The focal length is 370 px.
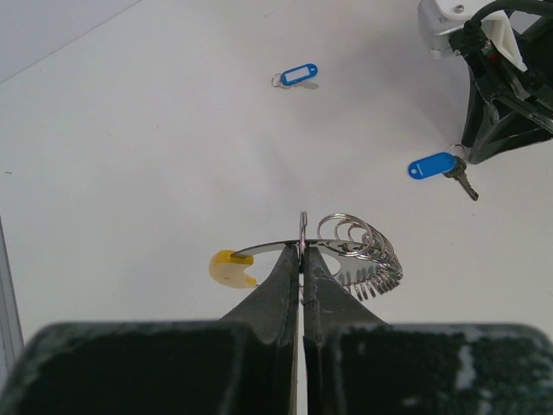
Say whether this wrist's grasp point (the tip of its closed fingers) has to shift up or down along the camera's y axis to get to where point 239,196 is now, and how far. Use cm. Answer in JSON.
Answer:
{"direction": "up", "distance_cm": 3.1}

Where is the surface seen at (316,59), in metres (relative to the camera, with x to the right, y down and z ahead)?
(0.052, -0.190, 0.475)

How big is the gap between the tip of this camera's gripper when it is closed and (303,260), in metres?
0.023

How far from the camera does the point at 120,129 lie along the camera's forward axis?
1.702 ft

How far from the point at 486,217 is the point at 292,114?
0.808ft

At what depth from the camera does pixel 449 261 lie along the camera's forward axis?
1.119 feet

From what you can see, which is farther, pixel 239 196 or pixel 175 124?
pixel 175 124

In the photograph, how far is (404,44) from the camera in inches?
17.65

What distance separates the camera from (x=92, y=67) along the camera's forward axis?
1.907 feet

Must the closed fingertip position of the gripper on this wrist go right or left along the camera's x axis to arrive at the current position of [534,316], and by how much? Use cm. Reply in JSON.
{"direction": "right", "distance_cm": 21.5}

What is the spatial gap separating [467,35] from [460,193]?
17.2cm

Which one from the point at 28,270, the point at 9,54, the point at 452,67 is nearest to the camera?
the point at 452,67

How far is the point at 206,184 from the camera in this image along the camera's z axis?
0.448 meters

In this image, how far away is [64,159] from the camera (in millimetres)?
525

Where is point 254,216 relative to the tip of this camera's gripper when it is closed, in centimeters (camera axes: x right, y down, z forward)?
(-3.4, -0.8, 26.7)

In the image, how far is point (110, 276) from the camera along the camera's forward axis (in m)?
0.437

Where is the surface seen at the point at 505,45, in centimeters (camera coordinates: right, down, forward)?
(15.9, -11.3, 24.5)

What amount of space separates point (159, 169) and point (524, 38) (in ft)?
1.312

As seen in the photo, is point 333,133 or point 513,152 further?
point 333,133

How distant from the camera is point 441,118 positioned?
0.398 m

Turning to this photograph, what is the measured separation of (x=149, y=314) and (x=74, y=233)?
15.4cm

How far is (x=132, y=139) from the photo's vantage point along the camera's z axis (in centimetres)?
50.6

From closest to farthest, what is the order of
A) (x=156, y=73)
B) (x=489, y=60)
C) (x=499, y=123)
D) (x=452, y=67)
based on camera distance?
(x=489, y=60) < (x=499, y=123) < (x=452, y=67) < (x=156, y=73)

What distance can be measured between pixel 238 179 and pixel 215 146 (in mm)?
59

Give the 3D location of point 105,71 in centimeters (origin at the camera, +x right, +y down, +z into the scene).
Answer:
(-25.1, -20.1, 57.1)

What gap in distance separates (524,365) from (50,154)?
611 millimetres

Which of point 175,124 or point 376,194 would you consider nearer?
point 376,194
